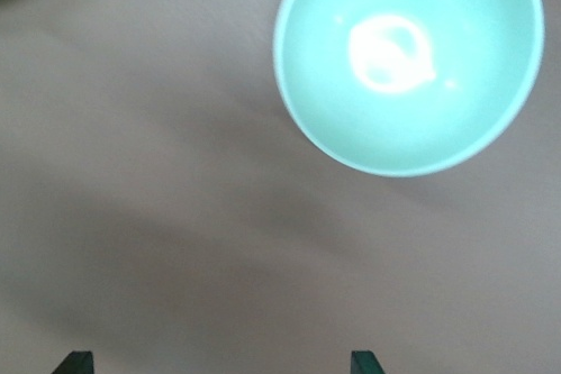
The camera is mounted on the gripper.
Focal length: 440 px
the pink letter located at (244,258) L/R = no pink letter in view
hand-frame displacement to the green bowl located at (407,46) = right: 104mm, then up: 143mm, then forward: 110mm
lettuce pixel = not in view
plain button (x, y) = not found
